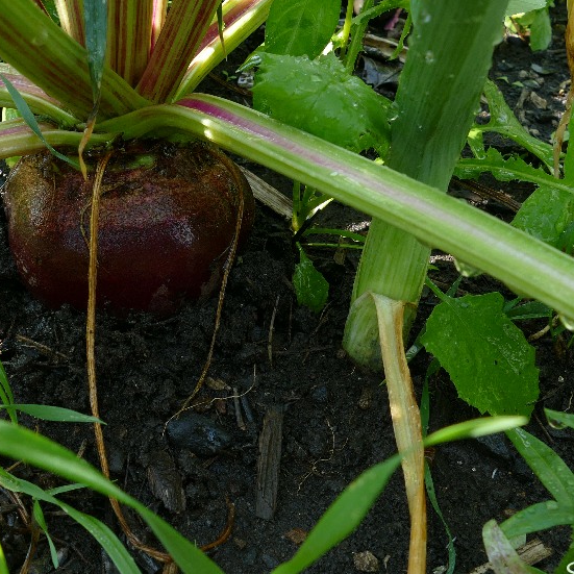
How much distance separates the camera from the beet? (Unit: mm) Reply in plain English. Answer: Looks like 370mm.
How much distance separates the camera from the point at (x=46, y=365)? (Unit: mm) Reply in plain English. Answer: Looks like 377mm.
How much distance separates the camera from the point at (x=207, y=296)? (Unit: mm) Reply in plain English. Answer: Looks like 389mm.
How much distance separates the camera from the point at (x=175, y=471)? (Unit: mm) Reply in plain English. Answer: Looks like 346mm.
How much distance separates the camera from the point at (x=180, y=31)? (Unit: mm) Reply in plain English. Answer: Looks like 373mm.
